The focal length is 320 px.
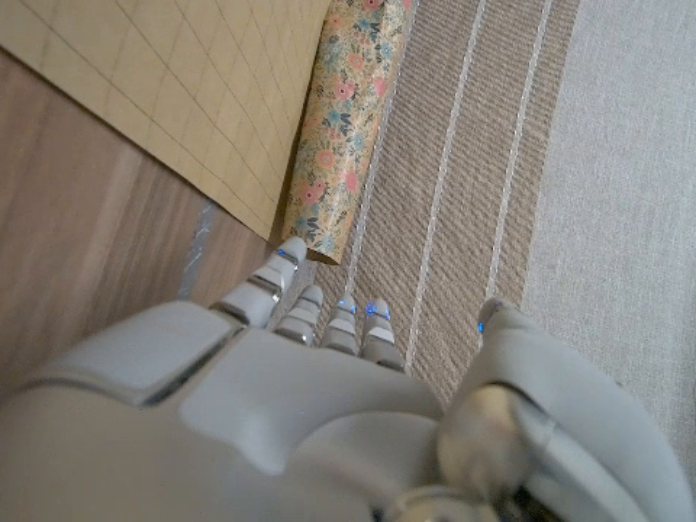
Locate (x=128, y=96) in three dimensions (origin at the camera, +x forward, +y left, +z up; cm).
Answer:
(14.4, 8.9, 6.2)

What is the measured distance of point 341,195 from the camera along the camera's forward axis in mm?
386

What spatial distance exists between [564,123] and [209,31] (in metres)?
0.554

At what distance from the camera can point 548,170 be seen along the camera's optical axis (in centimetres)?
50.2

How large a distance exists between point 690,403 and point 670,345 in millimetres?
89

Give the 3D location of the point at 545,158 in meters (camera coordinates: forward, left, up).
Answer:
(0.505, -0.327, 0.155)

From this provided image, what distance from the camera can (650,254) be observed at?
1.587 ft

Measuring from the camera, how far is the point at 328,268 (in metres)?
0.492

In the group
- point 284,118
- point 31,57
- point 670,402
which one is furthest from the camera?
point 670,402

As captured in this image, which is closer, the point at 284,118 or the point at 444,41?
the point at 284,118

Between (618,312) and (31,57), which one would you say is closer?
(31,57)

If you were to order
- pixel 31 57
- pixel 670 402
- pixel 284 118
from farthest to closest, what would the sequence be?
pixel 670 402, pixel 284 118, pixel 31 57

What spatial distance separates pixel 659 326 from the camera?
47.0 centimetres

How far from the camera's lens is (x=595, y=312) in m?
0.473

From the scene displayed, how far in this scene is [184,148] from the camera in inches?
7.41

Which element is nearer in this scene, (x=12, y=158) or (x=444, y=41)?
(x=12, y=158)

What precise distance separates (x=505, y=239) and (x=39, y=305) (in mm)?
513

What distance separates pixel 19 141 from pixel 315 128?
0.975 feet

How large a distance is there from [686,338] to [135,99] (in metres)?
0.737

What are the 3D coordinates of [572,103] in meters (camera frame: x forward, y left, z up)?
(0.516, -0.379, 0.245)

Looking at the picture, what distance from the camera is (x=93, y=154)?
136mm

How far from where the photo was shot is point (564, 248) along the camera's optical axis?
0.486 metres

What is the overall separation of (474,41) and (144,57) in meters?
0.553
